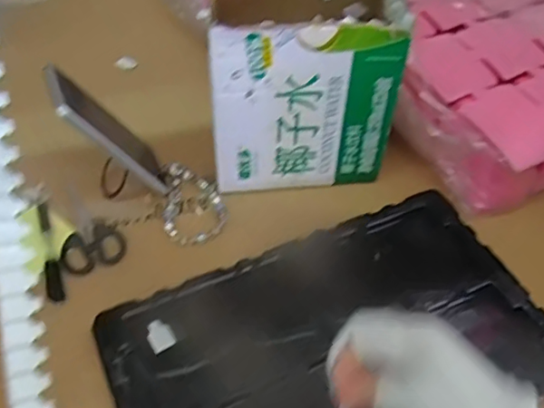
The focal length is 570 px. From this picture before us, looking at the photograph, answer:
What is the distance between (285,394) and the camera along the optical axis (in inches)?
19.28

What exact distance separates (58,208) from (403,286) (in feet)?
1.211

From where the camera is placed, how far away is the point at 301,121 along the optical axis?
0.573 metres

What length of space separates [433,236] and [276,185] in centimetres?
17.6

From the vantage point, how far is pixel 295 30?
1.625 ft

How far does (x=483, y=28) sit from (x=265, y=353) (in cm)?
45.8

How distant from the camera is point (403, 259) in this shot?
0.558 metres

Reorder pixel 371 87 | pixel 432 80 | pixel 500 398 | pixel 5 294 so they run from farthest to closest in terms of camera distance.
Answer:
pixel 432 80 > pixel 371 87 > pixel 5 294 > pixel 500 398

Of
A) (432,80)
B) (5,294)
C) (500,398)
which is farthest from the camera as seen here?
(432,80)

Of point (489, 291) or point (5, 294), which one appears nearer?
point (5, 294)

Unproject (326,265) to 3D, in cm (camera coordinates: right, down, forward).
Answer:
(5.3, 5.9, 55.5)

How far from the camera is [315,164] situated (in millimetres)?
620

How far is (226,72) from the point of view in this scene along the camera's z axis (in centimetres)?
51.8

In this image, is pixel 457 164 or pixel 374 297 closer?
pixel 374 297

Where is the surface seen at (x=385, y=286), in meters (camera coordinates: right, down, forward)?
(0.109, 0.079, 0.551)

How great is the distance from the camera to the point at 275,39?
1.632 ft

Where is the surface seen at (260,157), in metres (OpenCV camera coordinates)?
(-0.012, -0.049, 0.603)

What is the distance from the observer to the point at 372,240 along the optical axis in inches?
22.22

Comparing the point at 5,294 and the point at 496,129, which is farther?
the point at 496,129

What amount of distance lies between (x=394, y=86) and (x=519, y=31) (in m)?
0.238

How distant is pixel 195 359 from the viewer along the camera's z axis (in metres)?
0.509

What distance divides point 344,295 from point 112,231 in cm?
24.8

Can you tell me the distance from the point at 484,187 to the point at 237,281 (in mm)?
278
